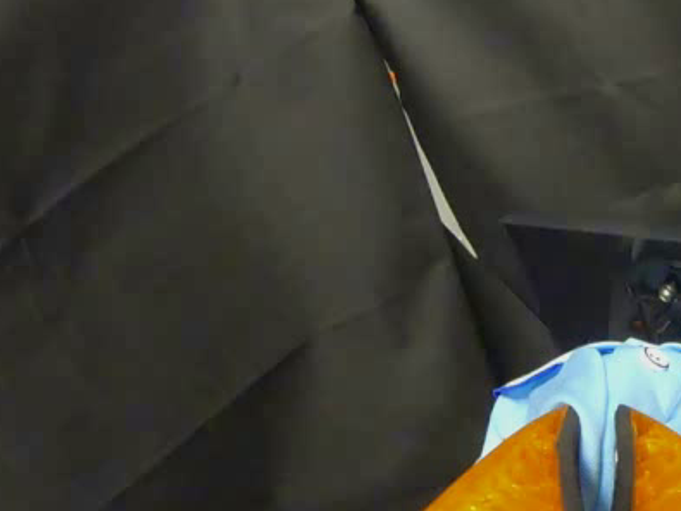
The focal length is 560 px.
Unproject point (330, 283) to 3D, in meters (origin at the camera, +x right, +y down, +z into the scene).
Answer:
(-0.014, 0.040, 0.717)

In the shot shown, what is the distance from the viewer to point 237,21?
1.984 ft

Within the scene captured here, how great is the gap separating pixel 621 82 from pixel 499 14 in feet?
0.572

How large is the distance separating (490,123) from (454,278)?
0.244 meters

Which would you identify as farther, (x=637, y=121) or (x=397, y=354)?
(x=397, y=354)

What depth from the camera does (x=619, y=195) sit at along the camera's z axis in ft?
2.122

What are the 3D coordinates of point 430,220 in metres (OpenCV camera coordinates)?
(0.117, -0.053, 0.733)

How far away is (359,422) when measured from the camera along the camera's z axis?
77.0 cm

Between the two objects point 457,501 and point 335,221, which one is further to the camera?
point 335,221

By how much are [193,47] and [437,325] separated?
505 millimetres

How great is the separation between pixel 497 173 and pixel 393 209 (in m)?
0.146

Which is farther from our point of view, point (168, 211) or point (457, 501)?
point (168, 211)

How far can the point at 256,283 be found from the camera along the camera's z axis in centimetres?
68.8

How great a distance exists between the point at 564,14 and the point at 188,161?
1.541ft

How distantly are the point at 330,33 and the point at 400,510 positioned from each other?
0.777 m

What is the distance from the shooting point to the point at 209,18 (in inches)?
23.35

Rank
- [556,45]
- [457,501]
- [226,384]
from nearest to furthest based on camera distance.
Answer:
[457,501], [556,45], [226,384]

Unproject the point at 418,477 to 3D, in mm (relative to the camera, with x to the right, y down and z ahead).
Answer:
(84, 386, 812)

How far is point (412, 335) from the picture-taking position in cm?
76.0

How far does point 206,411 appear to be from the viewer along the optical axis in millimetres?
684

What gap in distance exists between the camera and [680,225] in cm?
62.5

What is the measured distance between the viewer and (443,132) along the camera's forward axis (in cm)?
70.3

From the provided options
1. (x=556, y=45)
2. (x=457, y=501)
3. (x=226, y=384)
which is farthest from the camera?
(x=226, y=384)
